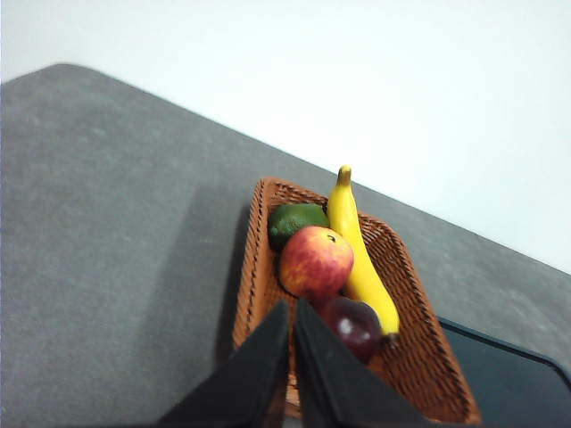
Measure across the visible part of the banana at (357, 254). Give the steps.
Real size ~ 17.4 cm
Edges: (335, 185), (384, 337)
Size in pixels = sqrt((384 - 335)**2 + (337 - 185)**2) = 160 px
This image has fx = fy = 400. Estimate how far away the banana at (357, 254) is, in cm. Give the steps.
Distance = focal length * real size / size in pixels = 400 * 17.4 / 160 = 43.5 cm
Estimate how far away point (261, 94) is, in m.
0.701
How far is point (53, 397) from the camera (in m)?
0.241
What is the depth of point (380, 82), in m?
0.700
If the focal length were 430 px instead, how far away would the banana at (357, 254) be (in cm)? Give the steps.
Distance = focal length * real size / size in pixels = 430 * 17.4 / 160 = 46.8 cm
